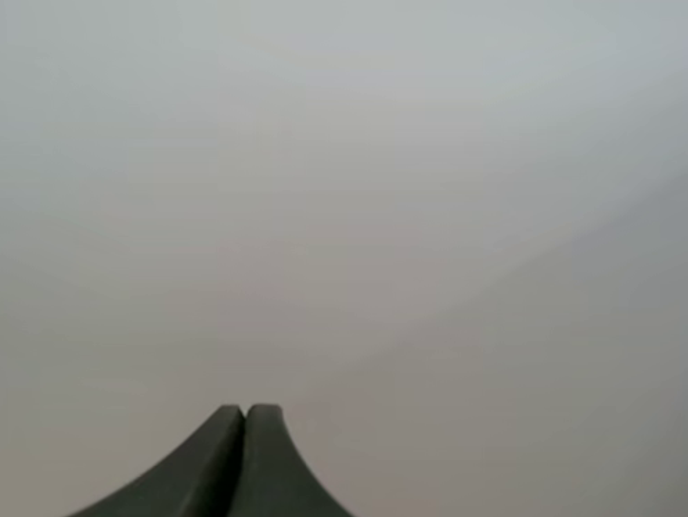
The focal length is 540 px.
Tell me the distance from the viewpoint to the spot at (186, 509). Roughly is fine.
roughly 7 centimeters
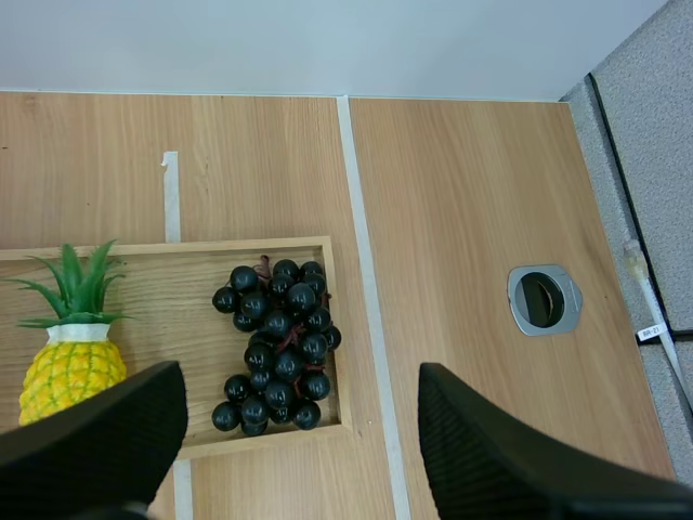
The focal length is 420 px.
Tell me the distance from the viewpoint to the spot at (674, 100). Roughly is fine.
roughly 37 centimeters
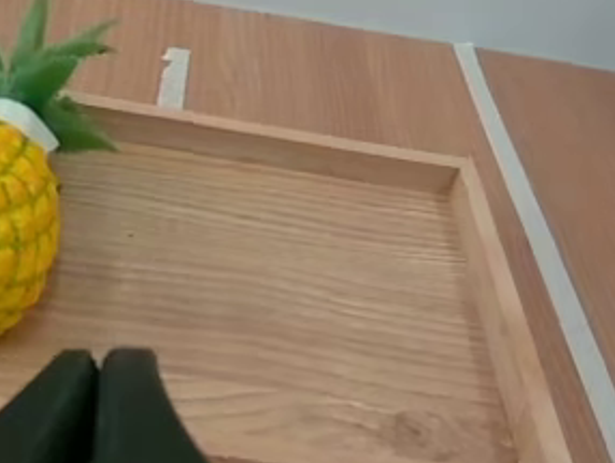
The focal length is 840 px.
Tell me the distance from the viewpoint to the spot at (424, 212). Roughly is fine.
roughly 35 centimeters
